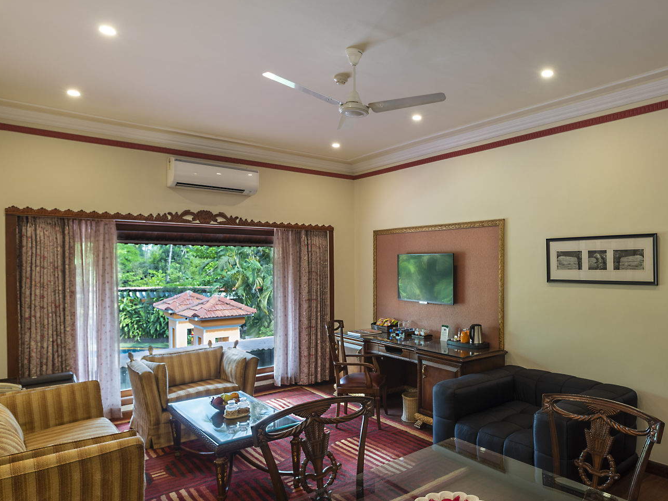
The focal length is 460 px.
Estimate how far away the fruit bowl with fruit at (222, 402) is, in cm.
379.1
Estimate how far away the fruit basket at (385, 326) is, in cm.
577.0
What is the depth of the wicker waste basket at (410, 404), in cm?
480.9
